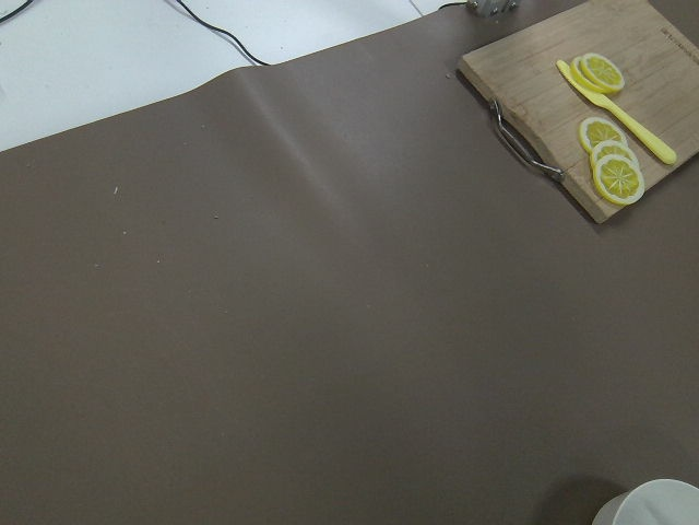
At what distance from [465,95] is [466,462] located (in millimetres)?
385

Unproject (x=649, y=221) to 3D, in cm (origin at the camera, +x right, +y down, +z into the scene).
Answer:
(32.2, -4.7, 54.5)

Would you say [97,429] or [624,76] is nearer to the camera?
[97,429]

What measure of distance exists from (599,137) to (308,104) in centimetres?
31.6

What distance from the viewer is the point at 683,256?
0.534 metres

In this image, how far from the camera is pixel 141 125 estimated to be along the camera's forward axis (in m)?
0.470

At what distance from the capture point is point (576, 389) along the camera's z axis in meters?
0.447

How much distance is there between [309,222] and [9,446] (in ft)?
0.922

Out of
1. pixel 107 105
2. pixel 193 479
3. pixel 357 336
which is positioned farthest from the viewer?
pixel 107 105

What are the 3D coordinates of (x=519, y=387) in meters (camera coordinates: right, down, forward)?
(0.146, 0.105, 0.437)

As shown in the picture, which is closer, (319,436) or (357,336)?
(319,436)

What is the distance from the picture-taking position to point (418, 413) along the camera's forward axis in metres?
0.410

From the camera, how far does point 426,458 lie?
0.397 metres

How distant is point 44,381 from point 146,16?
0.505 m

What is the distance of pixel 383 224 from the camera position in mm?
478

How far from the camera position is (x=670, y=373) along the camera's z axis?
0.473m

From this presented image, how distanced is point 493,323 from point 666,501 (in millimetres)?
190

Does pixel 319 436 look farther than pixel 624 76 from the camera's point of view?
No

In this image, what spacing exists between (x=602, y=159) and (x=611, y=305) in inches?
6.13

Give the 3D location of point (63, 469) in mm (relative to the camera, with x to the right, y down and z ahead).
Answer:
(-195, 139, 346)

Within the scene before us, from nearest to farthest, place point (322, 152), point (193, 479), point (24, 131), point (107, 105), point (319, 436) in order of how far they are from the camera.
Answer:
point (193, 479)
point (319, 436)
point (322, 152)
point (24, 131)
point (107, 105)

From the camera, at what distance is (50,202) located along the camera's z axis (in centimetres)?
42.2

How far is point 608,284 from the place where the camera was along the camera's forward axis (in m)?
0.500
